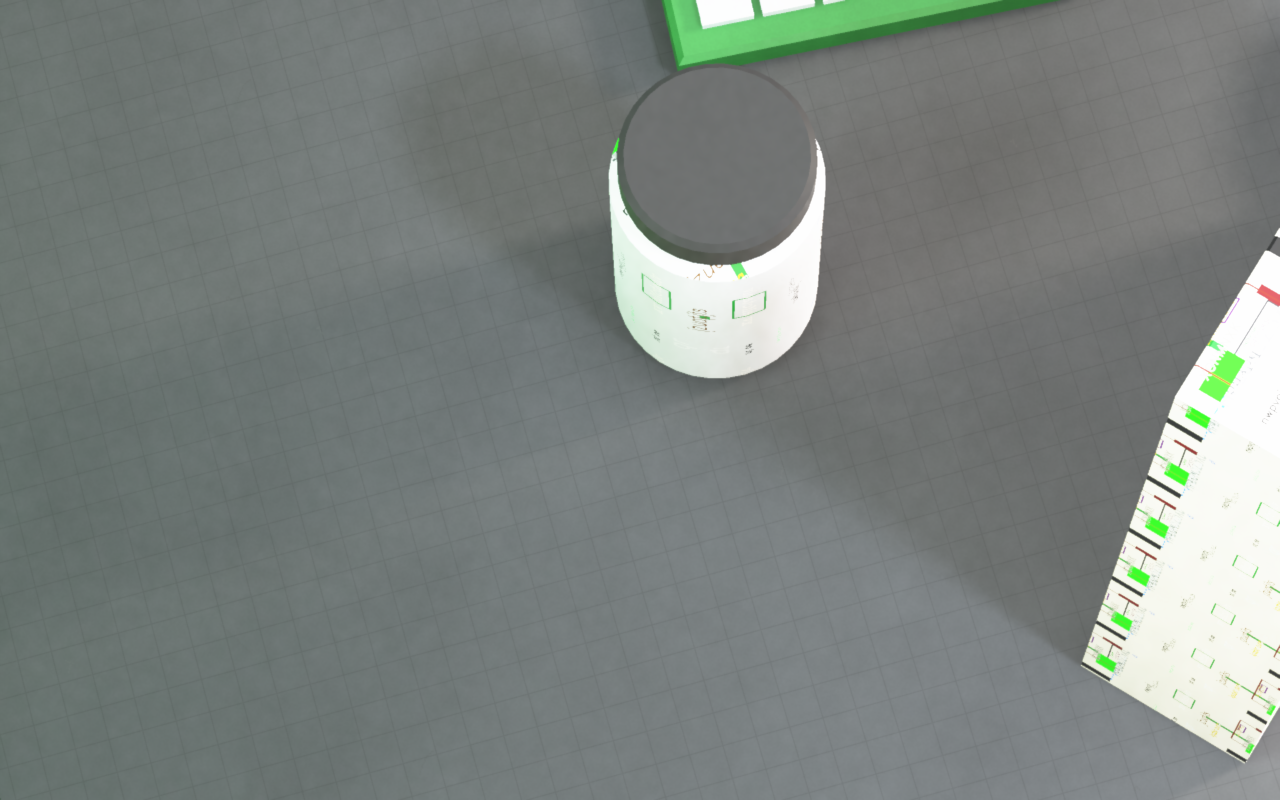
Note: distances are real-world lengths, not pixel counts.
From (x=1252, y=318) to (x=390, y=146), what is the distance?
0.386 m

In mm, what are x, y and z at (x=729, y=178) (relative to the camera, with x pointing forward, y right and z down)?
(1230, 25, -62)

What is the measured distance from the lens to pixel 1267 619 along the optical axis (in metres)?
1.161

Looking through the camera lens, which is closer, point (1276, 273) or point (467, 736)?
point (1276, 273)

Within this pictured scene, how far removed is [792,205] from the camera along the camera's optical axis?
1228mm

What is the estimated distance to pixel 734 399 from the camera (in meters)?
1.335

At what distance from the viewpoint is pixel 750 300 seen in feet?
4.146

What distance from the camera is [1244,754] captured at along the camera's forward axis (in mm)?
1291

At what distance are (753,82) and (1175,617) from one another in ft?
0.623

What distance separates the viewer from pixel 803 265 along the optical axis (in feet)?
4.162

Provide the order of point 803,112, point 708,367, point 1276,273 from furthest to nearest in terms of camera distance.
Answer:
1. point 708,367
2. point 803,112
3. point 1276,273

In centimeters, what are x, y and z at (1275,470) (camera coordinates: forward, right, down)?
(105.1, 15.1, 1.7)

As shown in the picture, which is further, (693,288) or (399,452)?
(399,452)

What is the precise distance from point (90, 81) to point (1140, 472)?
0.344 metres

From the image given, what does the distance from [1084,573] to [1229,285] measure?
0.333 feet

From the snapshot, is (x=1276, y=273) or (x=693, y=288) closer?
(x=1276, y=273)

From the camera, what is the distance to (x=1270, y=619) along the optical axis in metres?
1.159

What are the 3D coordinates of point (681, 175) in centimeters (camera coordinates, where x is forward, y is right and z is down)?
(123.1, 1.2, -6.2)

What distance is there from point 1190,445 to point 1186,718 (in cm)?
23.8

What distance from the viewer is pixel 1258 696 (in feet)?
4.033

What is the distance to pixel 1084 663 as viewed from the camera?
1305 millimetres

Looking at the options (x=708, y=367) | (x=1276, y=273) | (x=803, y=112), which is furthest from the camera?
(x=708, y=367)

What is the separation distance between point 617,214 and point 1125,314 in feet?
0.595
